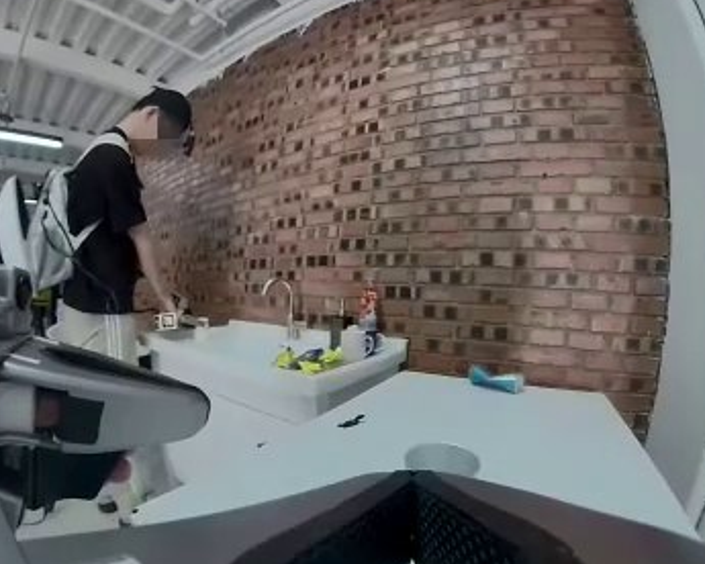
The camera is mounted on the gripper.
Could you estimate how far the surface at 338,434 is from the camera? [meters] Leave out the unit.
0.492
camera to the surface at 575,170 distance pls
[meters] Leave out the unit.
0.786
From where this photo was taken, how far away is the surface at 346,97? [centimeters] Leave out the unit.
130.2
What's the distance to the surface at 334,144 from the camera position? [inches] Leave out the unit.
51.8
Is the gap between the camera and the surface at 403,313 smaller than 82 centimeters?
No.
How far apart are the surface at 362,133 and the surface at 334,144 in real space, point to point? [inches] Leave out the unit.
5.6
